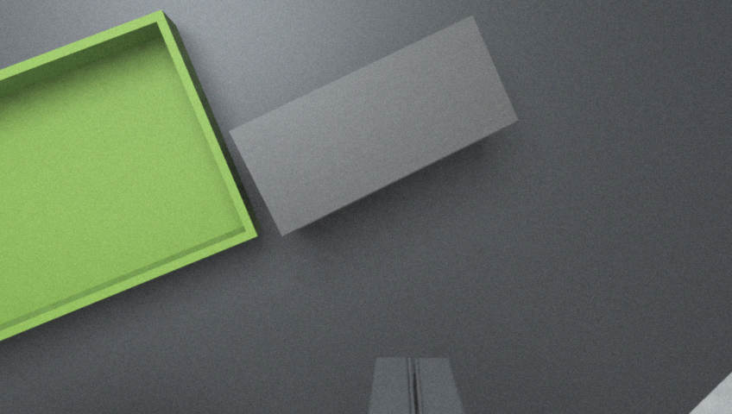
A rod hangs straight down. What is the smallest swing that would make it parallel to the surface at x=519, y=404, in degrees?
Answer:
90
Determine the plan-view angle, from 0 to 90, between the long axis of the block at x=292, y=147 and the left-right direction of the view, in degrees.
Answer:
26
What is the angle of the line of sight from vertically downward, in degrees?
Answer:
9
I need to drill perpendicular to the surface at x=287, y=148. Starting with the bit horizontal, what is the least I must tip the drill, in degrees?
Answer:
90
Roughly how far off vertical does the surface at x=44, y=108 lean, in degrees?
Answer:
90
